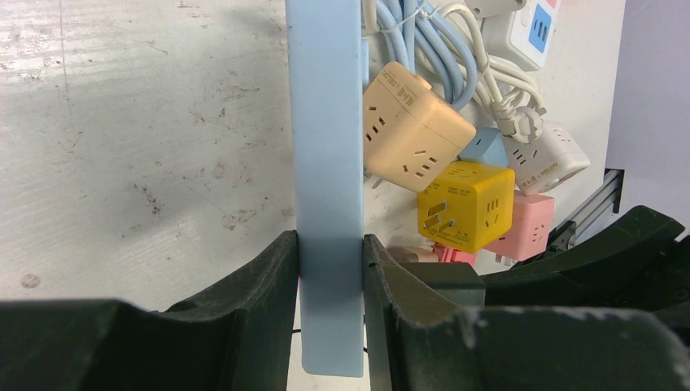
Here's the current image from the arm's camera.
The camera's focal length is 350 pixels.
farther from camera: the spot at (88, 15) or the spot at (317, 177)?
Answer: the spot at (88, 15)
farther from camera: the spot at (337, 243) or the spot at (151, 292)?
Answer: the spot at (151, 292)
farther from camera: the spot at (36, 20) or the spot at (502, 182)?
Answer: the spot at (502, 182)
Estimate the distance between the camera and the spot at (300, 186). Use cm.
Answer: 13.3 cm
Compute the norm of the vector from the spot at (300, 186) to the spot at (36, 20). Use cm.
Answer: 13.0 cm
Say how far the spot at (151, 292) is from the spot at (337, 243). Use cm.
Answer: 12.5 cm
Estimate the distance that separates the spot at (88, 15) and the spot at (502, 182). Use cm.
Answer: 28.4 cm
